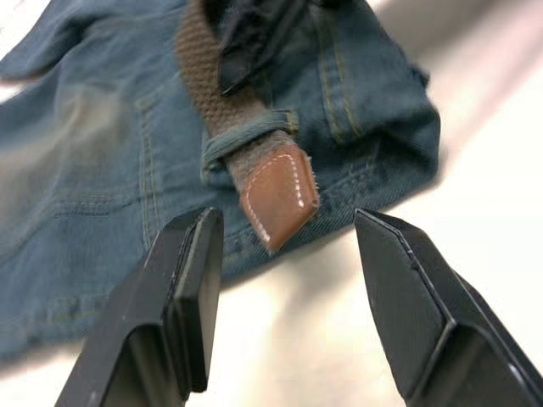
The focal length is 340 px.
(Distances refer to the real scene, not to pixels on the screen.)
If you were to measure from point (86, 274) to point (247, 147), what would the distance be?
0.376ft

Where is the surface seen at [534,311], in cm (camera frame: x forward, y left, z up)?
(10.1, -8.2, -3.4)

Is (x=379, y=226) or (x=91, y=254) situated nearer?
(x=379, y=226)

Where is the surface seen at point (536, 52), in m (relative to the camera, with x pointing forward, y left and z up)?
(0.142, -0.116, 0.065)

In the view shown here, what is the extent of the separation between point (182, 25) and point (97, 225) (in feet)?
0.403

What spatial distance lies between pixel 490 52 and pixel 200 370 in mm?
176

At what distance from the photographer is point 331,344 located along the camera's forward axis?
12.1 centimetres

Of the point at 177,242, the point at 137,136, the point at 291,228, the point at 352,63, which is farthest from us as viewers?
the point at 137,136

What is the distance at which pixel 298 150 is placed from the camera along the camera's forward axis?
0.379ft

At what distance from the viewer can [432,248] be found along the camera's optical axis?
0.229ft

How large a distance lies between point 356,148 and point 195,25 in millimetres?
103

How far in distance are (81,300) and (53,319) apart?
0.019 metres

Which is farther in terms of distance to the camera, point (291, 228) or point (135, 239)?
point (135, 239)

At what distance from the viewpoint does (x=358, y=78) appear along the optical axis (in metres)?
0.143

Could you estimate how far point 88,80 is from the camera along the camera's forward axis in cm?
28.4

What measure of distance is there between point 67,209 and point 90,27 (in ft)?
0.662

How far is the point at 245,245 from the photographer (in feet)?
0.500

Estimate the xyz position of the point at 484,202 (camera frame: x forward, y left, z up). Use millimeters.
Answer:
(122, -80, 0)

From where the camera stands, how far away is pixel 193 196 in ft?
0.576

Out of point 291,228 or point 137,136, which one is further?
point 137,136

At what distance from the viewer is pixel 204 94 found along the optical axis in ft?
0.547

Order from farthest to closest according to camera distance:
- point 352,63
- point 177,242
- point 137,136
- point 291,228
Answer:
1. point 137,136
2. point 352,63
3. point 291,228
4. point 177,242

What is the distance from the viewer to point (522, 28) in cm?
15.0
